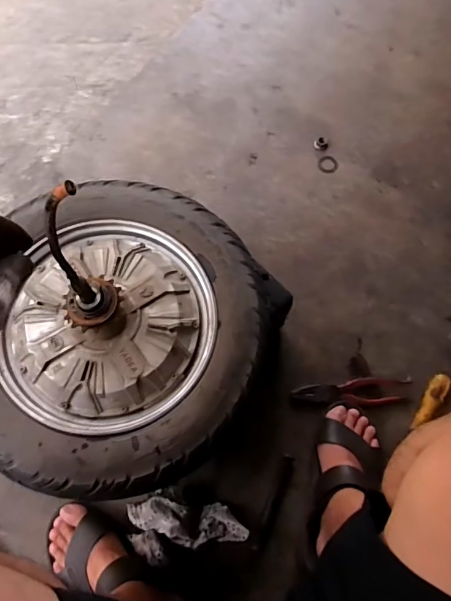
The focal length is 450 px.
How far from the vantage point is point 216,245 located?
57.1 centimetres

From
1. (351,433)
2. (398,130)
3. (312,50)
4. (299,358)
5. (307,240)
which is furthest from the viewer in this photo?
(312,50)

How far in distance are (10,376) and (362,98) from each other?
0.88 metres

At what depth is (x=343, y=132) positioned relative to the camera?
0.94 metres

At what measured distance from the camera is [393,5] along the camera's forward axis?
3.658 ft

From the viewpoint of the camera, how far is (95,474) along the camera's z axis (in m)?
0.47

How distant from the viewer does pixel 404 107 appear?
3.183 ft

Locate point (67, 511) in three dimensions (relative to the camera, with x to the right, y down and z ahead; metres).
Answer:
(-0.235, 0.313, 0.647)

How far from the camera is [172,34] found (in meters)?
1.06

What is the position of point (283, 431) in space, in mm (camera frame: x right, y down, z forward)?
(94, 212, 709)

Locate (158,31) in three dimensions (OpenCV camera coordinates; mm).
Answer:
(-157, -625, 1080)

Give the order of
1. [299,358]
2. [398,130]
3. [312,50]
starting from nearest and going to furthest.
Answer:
[299,358] → [398,130] → [312,50]

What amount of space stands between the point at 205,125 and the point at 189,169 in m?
0.11

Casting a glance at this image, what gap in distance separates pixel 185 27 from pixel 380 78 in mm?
451

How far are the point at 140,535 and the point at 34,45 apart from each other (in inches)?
42.70

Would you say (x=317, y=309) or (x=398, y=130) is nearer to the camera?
(x=317, y=309)

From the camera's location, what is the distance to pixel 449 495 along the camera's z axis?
0.898 feet

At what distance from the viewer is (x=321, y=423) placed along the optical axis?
0.71 meters

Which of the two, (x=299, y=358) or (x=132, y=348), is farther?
(x=299, y=358)

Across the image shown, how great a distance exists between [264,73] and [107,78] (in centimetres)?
34.4

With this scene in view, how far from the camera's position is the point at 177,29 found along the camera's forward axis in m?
1.07

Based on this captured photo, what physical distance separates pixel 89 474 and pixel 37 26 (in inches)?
43.27

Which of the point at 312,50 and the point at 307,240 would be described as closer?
the point at 307,240
